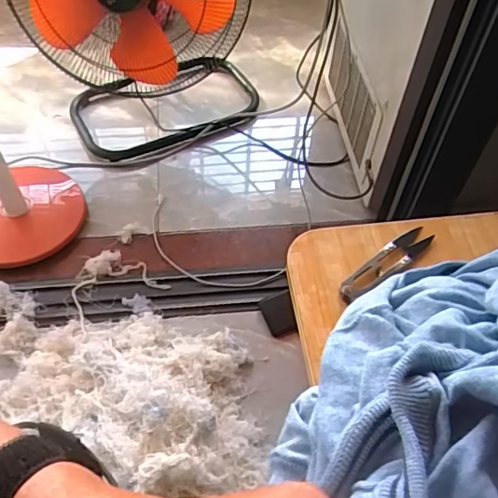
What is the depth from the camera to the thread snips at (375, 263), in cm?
41.2
